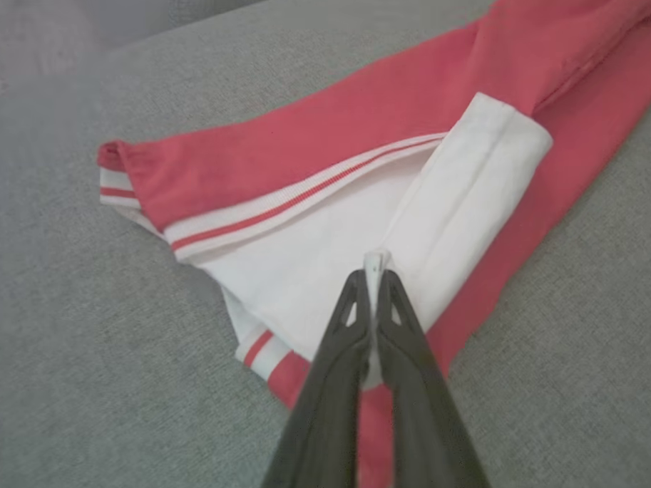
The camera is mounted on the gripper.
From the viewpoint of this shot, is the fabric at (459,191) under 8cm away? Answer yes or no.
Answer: no
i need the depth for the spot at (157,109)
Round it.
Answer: Roughly 22cm.
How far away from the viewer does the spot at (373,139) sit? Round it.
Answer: I'd estimate 17cm.
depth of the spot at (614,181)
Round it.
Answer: 17cm.
